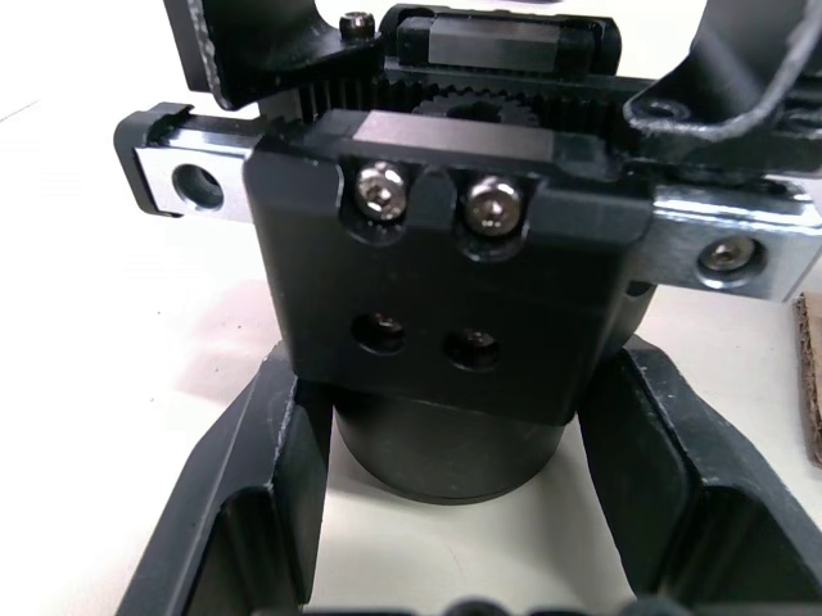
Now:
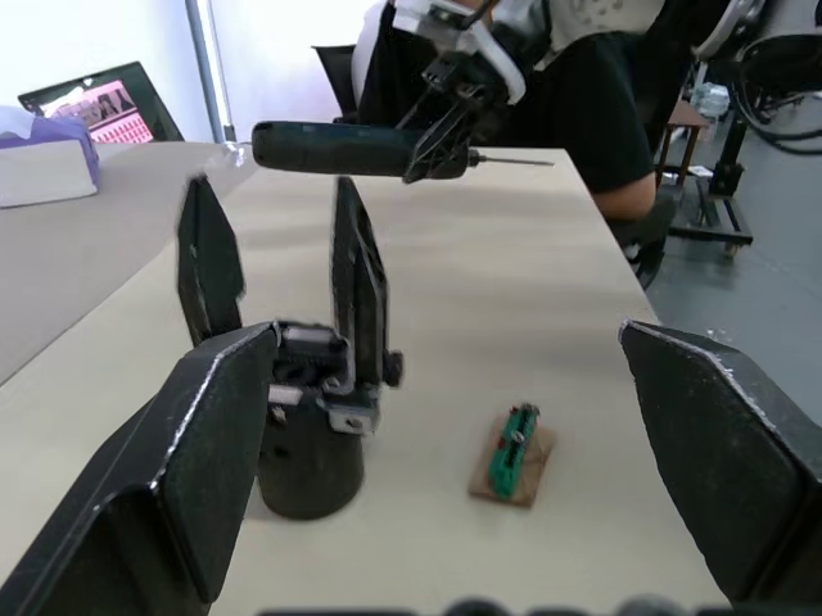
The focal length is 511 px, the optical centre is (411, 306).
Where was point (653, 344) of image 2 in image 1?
on the gripper
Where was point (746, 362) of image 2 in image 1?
on the gripper
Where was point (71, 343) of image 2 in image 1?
out of view
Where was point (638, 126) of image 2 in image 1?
out of view
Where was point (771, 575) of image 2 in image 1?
on the gripper
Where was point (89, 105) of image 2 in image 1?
out of view
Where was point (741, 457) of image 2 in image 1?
on the gripper
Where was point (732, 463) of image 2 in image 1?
on the gripper
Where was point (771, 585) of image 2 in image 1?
on the gripper
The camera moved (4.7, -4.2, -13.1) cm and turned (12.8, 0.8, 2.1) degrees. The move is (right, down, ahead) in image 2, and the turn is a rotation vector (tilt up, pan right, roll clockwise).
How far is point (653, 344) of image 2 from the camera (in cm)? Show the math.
In image 1: it moves with the camera, so can't triangulate
Depth: about 8.7 cm
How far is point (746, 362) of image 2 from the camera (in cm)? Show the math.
In image 1: it moves with the camera, so can't triangulate
Depth: about 7.3 cm
